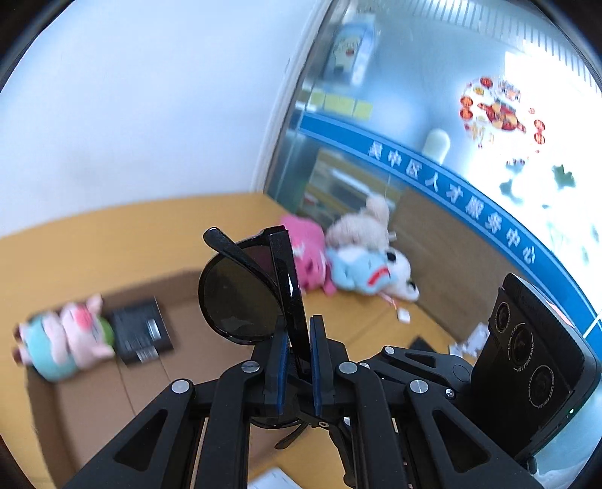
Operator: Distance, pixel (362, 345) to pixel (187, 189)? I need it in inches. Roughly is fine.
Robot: 33 in
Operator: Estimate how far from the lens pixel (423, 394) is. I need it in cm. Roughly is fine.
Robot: 6 cm
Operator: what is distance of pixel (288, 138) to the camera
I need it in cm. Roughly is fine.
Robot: 97 cm
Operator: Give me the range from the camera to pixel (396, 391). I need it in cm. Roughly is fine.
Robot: 7 cm
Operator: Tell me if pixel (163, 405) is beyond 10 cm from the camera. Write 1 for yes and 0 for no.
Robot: 0
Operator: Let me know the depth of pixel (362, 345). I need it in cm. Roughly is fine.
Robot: 54 cm
